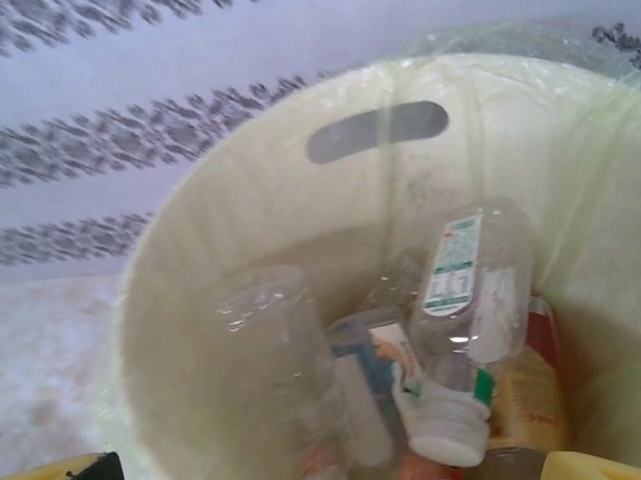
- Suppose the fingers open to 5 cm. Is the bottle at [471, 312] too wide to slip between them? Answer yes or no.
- Yes.
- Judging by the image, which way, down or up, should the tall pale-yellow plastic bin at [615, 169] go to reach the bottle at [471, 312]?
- Down.
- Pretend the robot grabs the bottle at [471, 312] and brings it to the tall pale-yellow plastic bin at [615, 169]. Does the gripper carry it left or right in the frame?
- Right.
